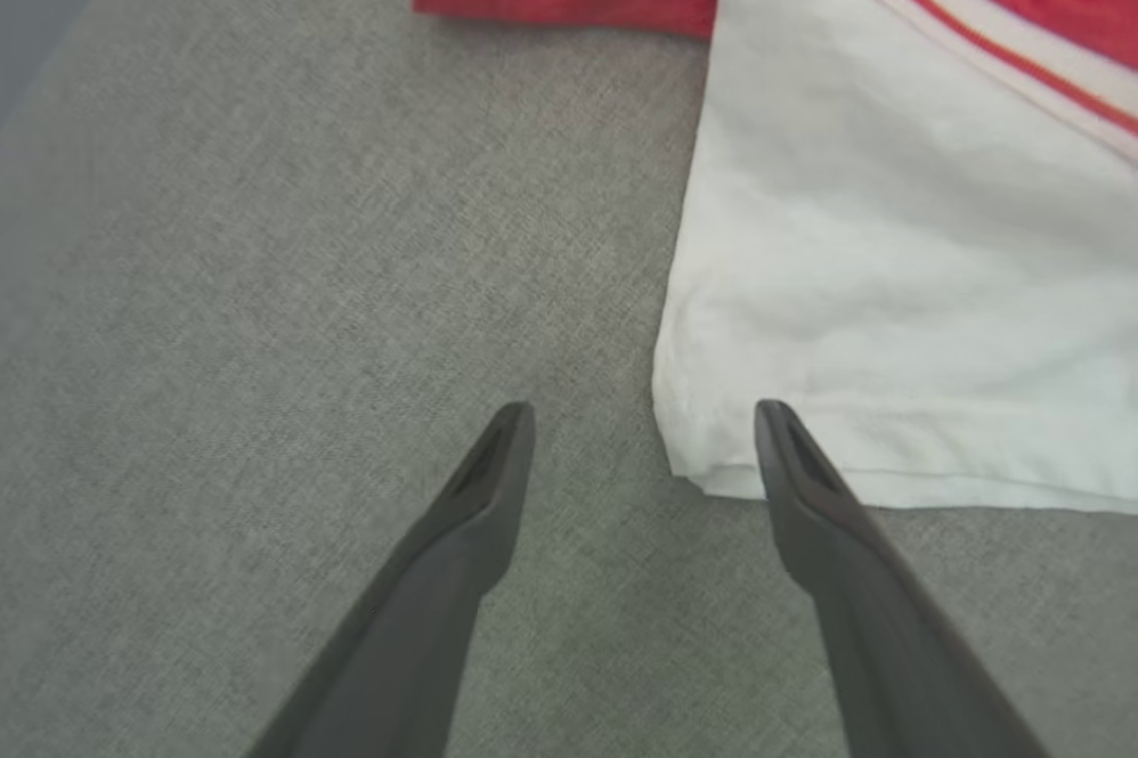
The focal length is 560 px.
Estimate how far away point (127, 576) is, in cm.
14.7
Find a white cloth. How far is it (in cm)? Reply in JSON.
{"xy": [950, 283], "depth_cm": 13.1}
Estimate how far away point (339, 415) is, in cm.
14.2
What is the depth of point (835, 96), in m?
0.119
